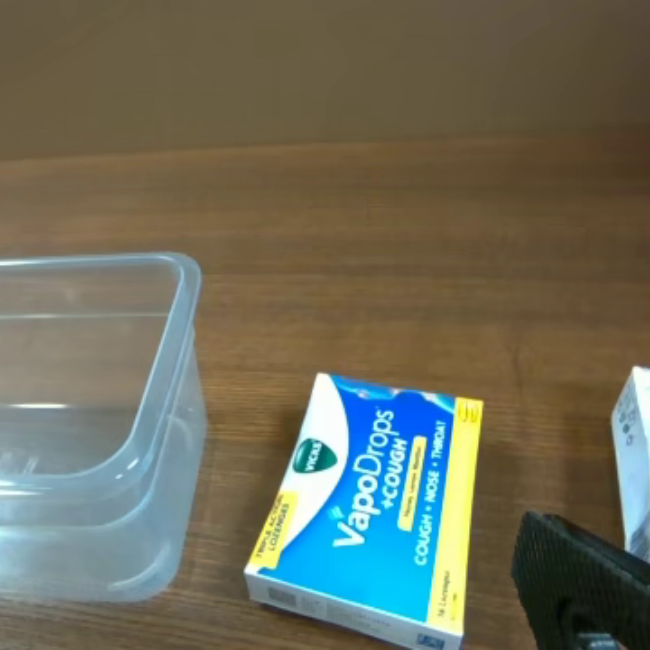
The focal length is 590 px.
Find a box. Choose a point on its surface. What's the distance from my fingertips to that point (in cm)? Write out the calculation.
Where the fingertips would meet: pixel (248, 538), depth ~ 9.5 cm
Box: pixel (356, 562), depth ~ 22.2 cm
Forward = object depth - fingertip depth = 22.2 - 9.5 = 12.7 cm
Right of the fingertips ~ 4.1 cm
Down from the fingertips ~ 5.6 cm
Total distance = sqrt(forward**2 + right**2 + down**2) = sqrt(12.7**2 + 4.1**2 + 5.6**2) = 14.5 cm
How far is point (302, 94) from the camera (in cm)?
56.1
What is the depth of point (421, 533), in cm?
22.8
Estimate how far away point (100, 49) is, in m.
0.566
